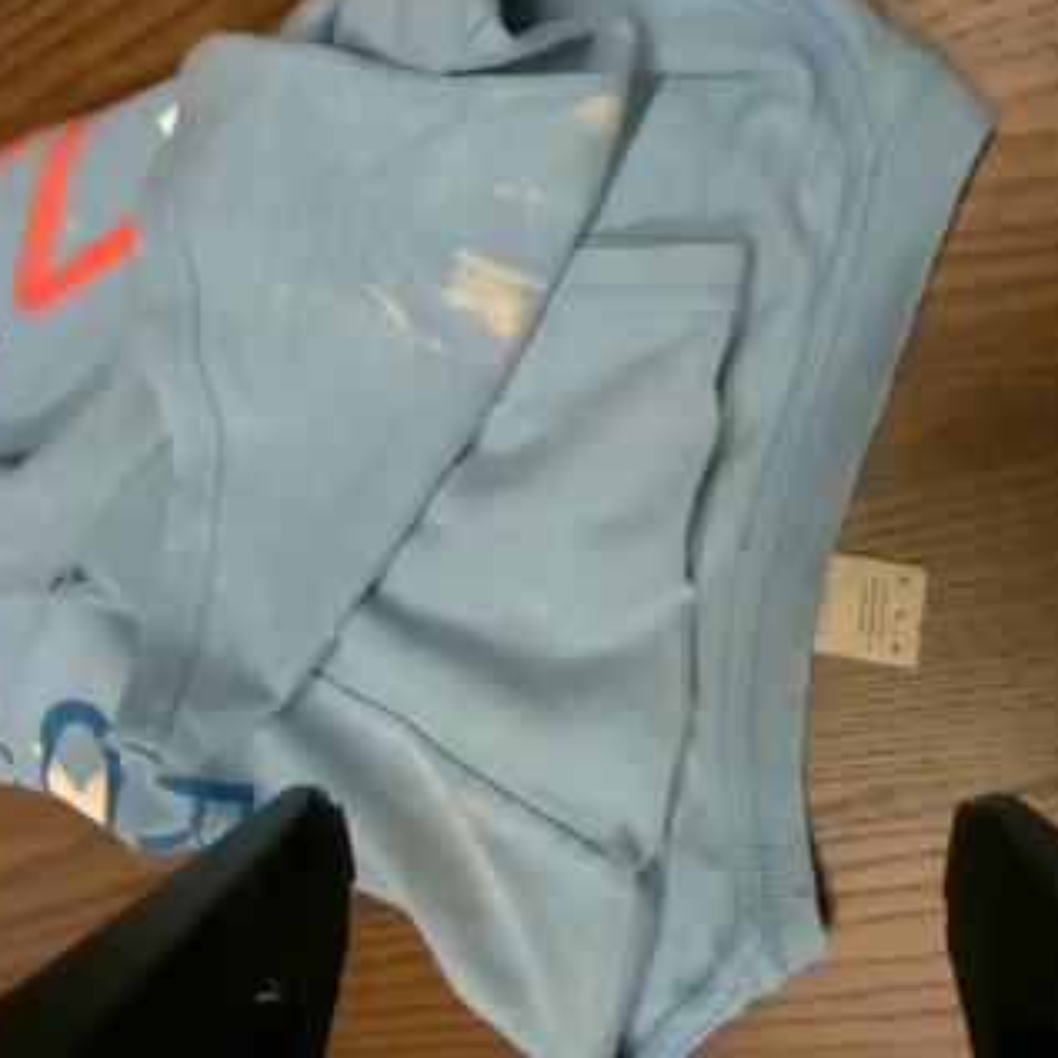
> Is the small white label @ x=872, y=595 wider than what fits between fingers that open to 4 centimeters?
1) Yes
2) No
2)
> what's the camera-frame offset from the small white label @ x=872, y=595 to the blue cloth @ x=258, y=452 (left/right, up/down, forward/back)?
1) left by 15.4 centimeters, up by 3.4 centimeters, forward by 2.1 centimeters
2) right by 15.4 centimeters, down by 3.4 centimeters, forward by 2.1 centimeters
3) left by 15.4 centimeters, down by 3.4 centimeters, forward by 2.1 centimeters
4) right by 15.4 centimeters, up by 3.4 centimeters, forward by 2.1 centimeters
1)
